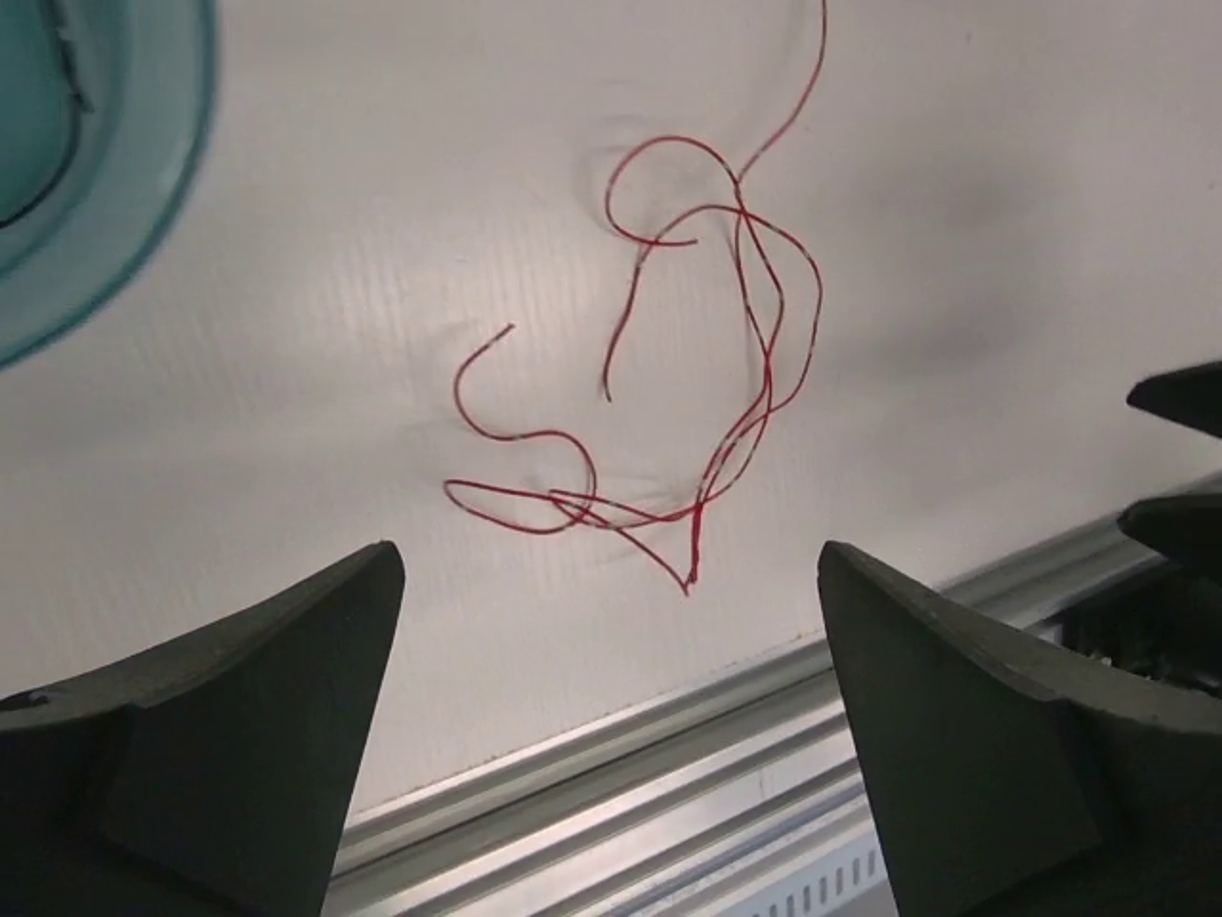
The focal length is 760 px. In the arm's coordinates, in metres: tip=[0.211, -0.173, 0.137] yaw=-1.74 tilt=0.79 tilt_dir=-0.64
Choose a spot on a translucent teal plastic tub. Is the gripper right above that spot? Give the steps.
Translucent teal plastic tub: at (107, 81)
Going straight down, the gripper lands at: (428, 452)
Offset right in the image ≈ -0.081 m
Offset up in the image ≈ 0.108 m
Image right, in the arm's axes = (cos(yaw), sin(yaw)) = (cos(-1.74), sin(-1.74)) = (-0.168, -0.986)
Image up, in the arm's axes = (-sin(yaw), cos(yaw)) = (0.986, -0.168)
Move = offset right * image right + offset up * image up = -0.081 * (-0.168, -0.986) + 0.108 * (0.986, -0.168) = (0.120, 0.062) m
Goal = tip + move = (0.211, -0.173) + (0.120, 0.062) = (0.331, -0.111) m
Distance to move = sqrt(0.120^2 + 0.062^2) = 0.135 m
Lined up (within 0.02 m)? 0.135 >= 0.02, so no
